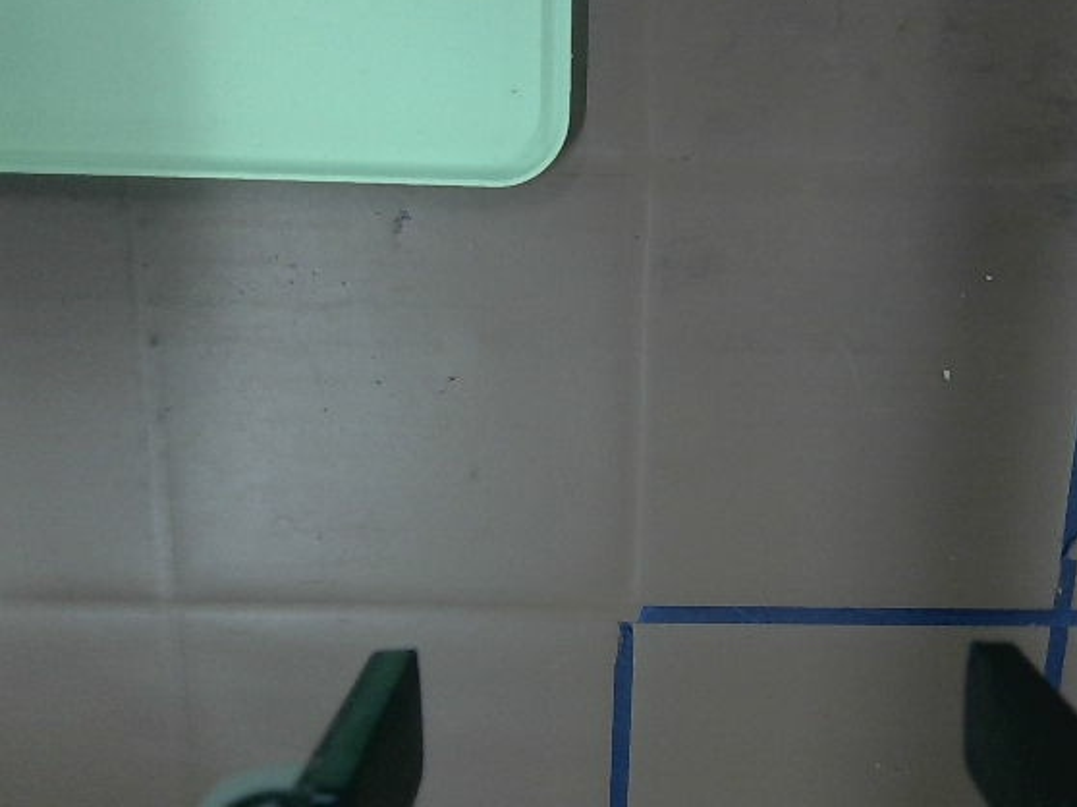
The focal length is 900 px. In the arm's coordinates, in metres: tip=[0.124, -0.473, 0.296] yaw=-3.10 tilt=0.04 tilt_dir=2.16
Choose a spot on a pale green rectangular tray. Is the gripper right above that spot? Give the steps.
Pale green rectangular tray: pixel (273, 16)
Going straight down, the gripper lands at: (638, 382)
Gap right in the picture ≈ -0.166 m
Gap up in the picture ≈ 0.178 m
Picture right, in the arm's axes = (cos(yaw), sin(yaw)) = (cos(-3.10), sin(-3.10)) = (-0.999, -0.042)
Picture up, in the arm's axes = (-sin(yaw), cos(yaw)) = (0.042, -0.999)
Move = gap right × picture right + gap up × picture up = -0.166 × (-0.999, -0.042) + 0.178 × (0.042, -0.999) = (0.173, -0.171) m
New position = tip + move = (0.124, -0.473) + (0.173, -0.171) = (0.297, -0.644) m
Distance to move = √(0.173² + (-0.171)²) = 0.243 m
Lined up (within 0.02 m)? 0.243 ≥ 0.02, so no
